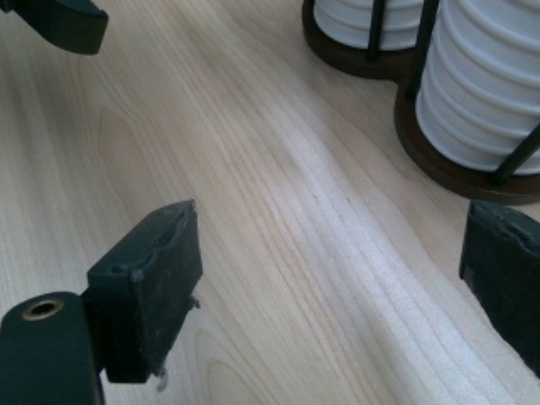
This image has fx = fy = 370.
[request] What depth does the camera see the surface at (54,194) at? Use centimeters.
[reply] 21.9 cm.
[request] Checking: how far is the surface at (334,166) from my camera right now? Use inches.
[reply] 7.8 in.
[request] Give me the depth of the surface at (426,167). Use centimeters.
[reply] 18.2 cm.
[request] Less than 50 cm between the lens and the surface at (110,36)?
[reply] Yes.
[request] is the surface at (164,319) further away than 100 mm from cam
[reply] No.
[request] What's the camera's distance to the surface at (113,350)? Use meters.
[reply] 0.068 m.
